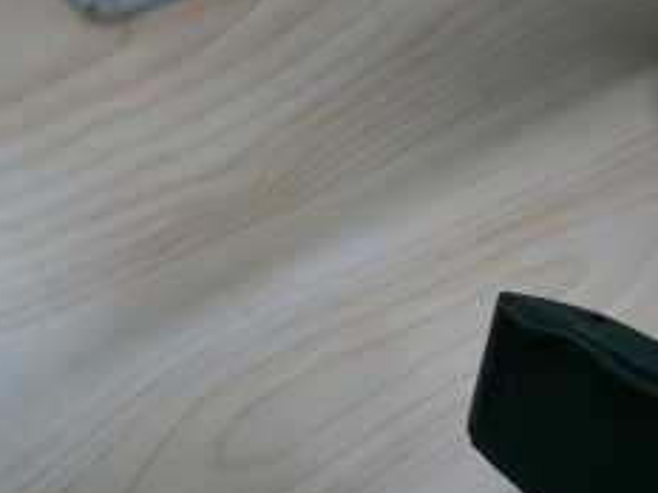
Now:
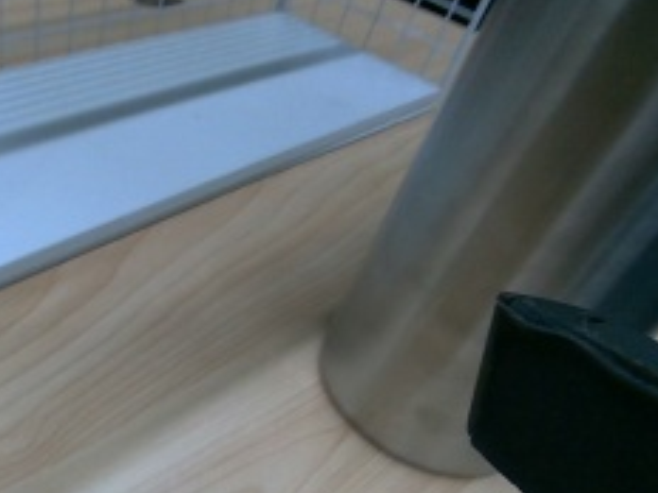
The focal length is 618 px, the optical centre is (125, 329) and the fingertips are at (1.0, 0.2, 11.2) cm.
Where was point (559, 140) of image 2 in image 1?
out of view
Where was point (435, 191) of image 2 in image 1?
out of view
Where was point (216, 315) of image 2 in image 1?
[507, 31]
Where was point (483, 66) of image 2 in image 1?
out of view
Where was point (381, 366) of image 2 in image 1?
out of view
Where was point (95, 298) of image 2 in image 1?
[330, 4]
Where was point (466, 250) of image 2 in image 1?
out of view
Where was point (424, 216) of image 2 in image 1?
out of view
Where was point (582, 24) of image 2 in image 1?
out of view
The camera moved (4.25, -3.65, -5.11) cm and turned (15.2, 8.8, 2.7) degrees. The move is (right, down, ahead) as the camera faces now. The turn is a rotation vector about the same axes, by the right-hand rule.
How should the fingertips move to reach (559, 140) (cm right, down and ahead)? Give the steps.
Same point in image 1: out of view, so can't triangulate
Estimated depth ≈ 15.8 cm
Right of the camera = (x - centre x) * depth / focal length = (559 - 125) * 15.8 / 618 = 11.1 cm
Down from the camera = (y - centre y) * depth / focal length = (140 - 329) * 15.8 / 618 = -4.8 cm
Offset = (right, down, depth) - fingertips = (11.1, -4.8, 15.8) - (1.0, 0.2, 11.2) = (10.1, -5.0, 4.6) cm
Would closing now pinch that exact spot? no
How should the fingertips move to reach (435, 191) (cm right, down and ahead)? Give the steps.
Same point in image 1: out of view, so can't triangulate
Estimated depth ≈ 19.2 cm
Right of the camera = (x - centre x) * depth / focal length = (435 - 125) * 19.2 / 618 = 9.6 cm
Down from the camera = (y - centre y) * depth / focal length = (191 - 329) * 19.2 / 618 = -4.3 cm
Offset = (right, down, depth) - fingertips = (9.6, -4.3, 19.2) - (1.0, 0.2, 11.2) = (8.6, -4.5, 8.0) cm
Would closing now pinch that exact spot? no
